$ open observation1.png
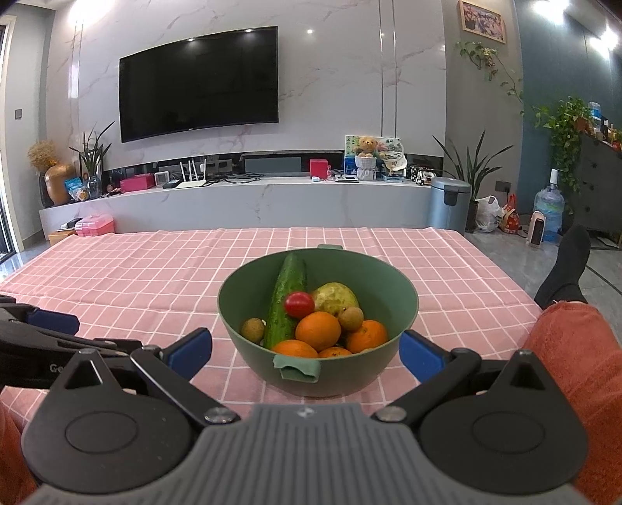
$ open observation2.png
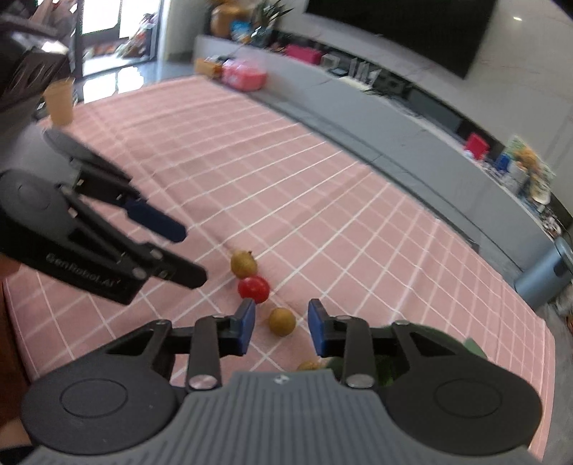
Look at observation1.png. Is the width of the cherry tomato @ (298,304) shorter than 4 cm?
Yes.
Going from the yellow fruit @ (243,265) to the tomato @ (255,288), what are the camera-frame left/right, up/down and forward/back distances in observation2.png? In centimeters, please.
Right: 1 cm; down: 2 cm; back: 1 cm.
